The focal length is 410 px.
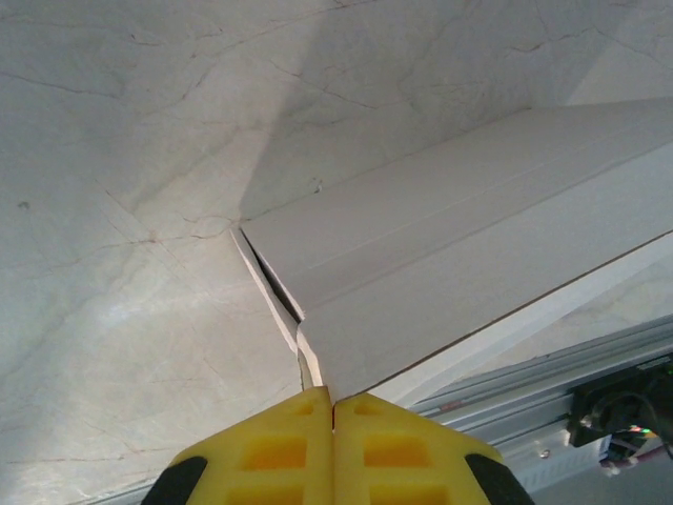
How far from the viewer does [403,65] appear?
0.221 metres

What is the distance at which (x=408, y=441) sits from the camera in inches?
2.78

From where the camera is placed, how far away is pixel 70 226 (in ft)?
0.621

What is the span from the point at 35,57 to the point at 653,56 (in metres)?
0.365

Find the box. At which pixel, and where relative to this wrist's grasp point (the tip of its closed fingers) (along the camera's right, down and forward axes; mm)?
(474,242), offset (40, -38, 23)

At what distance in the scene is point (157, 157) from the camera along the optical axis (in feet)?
0.632

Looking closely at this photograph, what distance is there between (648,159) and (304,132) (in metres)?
0.145

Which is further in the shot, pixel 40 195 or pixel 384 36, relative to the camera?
pixel 384 36

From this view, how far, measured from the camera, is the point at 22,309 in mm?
193

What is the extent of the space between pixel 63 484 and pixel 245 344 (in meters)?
0.127

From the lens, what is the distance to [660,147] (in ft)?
0.439

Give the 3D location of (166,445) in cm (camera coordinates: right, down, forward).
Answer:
(-9.8, 11.5, 24.6)

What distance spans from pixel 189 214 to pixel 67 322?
0.081 m

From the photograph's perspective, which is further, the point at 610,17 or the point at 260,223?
the point at 610,17

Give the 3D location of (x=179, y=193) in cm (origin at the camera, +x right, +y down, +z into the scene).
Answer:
(-7.4, -3.0, 20.1)

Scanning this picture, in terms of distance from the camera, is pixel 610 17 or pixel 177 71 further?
pixel 610 17

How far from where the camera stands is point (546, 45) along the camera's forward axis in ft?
0.814

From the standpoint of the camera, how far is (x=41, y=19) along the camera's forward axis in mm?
161
